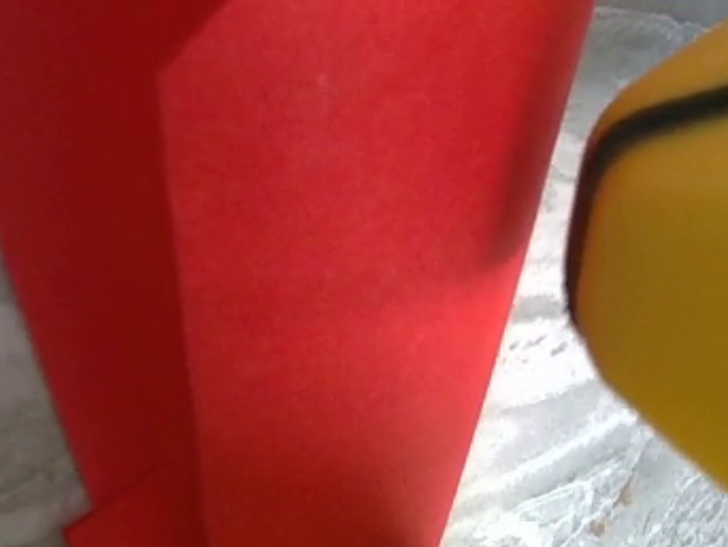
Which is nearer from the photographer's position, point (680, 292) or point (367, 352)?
point (680, 292)

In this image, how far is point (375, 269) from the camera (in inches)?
2.55

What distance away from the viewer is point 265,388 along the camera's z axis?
65 millimetres

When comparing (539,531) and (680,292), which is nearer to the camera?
(680,292)

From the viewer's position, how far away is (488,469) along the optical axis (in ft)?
0.33

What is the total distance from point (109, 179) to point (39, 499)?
2.6 cm

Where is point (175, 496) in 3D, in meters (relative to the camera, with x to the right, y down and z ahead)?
(-0.015, 0.018, 0.066)

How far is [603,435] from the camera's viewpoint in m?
0.12

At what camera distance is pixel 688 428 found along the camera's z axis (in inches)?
1.98

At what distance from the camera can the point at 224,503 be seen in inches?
2.67

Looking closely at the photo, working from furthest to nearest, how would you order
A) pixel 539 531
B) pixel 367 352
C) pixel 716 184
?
pixel 539 531
pixel 367 352
pixel 716 184

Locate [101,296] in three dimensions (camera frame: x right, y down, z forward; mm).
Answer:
(-18, 2, 59)

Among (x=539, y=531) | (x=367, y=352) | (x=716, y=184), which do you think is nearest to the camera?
(x=716, y=184)

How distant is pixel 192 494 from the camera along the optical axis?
66mm

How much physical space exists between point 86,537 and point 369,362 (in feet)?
0.09

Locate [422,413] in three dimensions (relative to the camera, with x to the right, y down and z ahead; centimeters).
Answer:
(0.5, 1.3, 7.6)

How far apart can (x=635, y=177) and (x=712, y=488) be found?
121mm

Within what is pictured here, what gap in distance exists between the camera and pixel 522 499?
108 millimetres

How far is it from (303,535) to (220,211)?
33 millimetres

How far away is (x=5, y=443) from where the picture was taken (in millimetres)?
61

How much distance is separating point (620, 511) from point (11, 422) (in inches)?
3.81

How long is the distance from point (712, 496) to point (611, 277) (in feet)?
0.39
